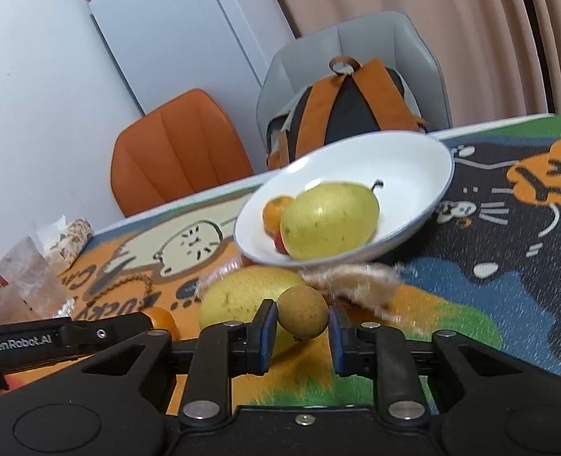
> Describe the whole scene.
A dark gripper reaches over a table with a colourful patterned covering, with a small round brown object at its fingers. Beyond it are yellow-green fruit-like objects, crinkled translucent material and a white dish holding more round items. Orange and grey chairs and a strapped bag stand behind the table, in front of a pale curtain.
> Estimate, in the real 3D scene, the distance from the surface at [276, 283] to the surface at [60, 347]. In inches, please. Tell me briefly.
approx 5 inches
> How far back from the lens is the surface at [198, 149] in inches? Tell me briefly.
Depth: 43 inches.
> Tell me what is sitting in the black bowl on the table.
The bowl is white rather than black, and it holds a large yellow-green fruit-like object with smaller round items beside it.
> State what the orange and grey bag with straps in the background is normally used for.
It looks like a backpack, which is normally used for carrying belongings on a person's back.
